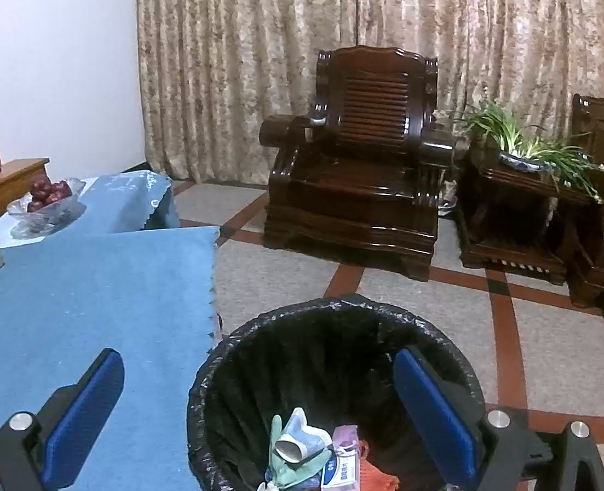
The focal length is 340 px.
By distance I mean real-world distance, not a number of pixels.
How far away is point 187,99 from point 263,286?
172.8 cm

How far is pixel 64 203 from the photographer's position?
2.467 feet

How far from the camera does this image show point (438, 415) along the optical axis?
8.3 cm

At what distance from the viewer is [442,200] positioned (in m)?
1.944

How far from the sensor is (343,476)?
0.410 metres

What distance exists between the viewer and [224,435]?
343mm

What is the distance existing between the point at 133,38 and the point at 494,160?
272.2 cm

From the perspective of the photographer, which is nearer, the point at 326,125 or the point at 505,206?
the point at 505,206

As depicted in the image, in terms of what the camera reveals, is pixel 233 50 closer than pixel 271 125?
No

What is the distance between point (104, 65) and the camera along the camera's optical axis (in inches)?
76.42

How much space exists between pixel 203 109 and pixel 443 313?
2118 mm

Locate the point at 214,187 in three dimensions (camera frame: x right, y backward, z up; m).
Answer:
(-0.655, -2.475, 0.447)

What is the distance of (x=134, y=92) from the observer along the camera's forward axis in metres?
2.321

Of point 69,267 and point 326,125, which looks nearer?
point 69,267

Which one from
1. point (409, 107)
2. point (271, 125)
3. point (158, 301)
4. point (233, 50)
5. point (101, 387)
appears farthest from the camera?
point (233, 50)

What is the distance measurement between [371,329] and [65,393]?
16.86 inches

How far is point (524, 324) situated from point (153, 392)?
137.9 cm

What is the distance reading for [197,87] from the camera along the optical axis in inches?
88.18

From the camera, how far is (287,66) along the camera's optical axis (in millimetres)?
2029

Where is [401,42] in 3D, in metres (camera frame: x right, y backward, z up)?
(0.625, -1.682, 1.195)

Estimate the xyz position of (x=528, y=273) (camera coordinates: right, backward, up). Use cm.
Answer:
(119.4, -147.0, -13.6)

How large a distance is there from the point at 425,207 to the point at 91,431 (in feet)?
4.531

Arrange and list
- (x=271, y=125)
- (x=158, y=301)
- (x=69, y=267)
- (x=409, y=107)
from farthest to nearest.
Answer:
1. (x=409, y=107)
2. (x=271, y=125)
3. (x=69, y=267)
4. (x=158, y=301)
